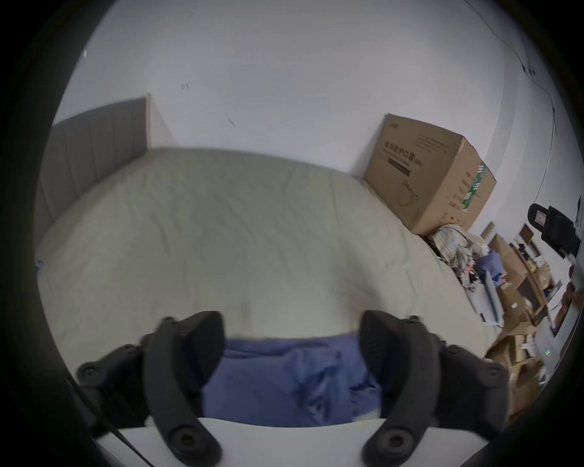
Query: Report the depth value at the point at <415, 151>.
Result: 64.1 centimeters
Query: Distance from camera: which is greater, the point at <286, 261> or the point at <305, 342>?
Result: The point at <286, 261>
Query: Would you say the point at <403, 218> or the point at <232, 351> is farther from the camera?
Result: The point at <403, 218>
